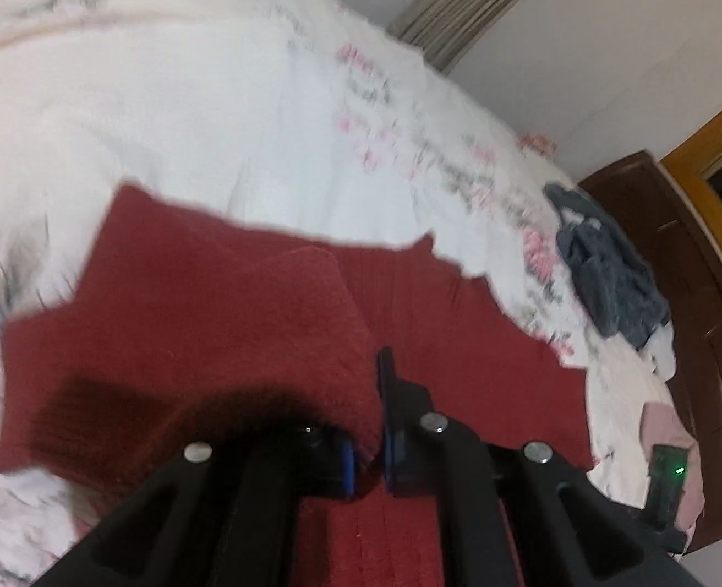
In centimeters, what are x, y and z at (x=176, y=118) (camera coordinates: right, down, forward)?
(-17.4, -16.2, 25.2)

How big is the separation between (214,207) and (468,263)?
1.118 feet

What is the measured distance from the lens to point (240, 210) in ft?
0.842

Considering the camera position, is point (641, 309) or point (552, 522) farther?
point (641, 309)

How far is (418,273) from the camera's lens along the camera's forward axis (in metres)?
0.350

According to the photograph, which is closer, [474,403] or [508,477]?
[508,477]

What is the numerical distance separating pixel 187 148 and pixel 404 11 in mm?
1451

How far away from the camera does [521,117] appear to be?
154.0cm

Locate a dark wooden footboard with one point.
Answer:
(695, 300)

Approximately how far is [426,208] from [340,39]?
51.0cm

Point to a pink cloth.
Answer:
(667, 431)

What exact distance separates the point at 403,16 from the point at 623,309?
1.412 metres

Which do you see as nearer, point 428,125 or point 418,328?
point 418,328

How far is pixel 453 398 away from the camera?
0.954 feet

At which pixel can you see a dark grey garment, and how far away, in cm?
(607, 267), 68.0 cm

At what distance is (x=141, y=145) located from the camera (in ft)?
0.698

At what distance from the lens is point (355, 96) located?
51.9 cm

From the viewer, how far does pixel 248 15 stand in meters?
0.431

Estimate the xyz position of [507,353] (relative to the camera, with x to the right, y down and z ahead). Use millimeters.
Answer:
(178, 75, 382)

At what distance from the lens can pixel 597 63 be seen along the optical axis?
1.169 metres
